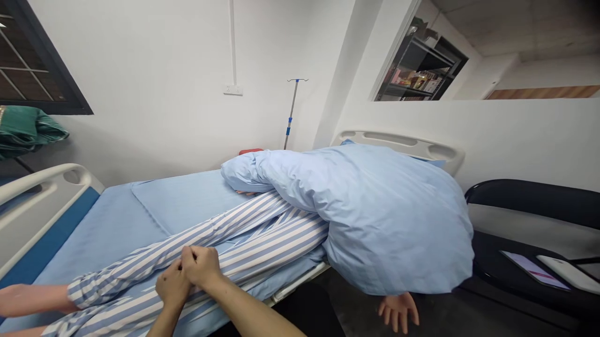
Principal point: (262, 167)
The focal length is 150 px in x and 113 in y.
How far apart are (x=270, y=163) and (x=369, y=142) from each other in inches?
44.29

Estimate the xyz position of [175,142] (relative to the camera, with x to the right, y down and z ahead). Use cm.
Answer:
(-75.6, -29.0, 125.9)

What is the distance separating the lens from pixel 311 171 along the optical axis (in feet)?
1.655

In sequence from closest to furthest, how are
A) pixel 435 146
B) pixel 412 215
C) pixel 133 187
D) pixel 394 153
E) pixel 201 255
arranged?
pixel 201 255
pixel 412 215
pixel 394 153
pixel 133 187
pixel 435 146

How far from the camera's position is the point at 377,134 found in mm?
1285

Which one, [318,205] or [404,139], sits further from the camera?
[404,139]

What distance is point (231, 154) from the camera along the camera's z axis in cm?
151.7

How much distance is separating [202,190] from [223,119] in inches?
34.90

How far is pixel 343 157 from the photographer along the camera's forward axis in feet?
2.068

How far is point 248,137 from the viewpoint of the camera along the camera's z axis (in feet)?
4.896

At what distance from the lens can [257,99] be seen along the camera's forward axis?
4.316 ft

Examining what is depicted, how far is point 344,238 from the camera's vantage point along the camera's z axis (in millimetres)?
379

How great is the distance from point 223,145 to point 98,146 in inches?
34.76

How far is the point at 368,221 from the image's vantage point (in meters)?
0.358

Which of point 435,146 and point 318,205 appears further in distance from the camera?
point 435,146

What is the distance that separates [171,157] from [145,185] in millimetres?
523

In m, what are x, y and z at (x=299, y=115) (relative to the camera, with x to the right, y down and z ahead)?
(0.362, -0.685, 1.437)

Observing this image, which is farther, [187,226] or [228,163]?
[228,163]

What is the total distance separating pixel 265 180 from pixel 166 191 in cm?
60.0

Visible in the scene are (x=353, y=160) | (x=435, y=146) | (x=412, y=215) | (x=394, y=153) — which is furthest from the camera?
(x=435, y=146)

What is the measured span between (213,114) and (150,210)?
106.4cm

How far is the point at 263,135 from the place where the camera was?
5.052 ft

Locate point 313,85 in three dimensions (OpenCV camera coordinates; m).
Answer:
(0.435, -0.937, 1.253)
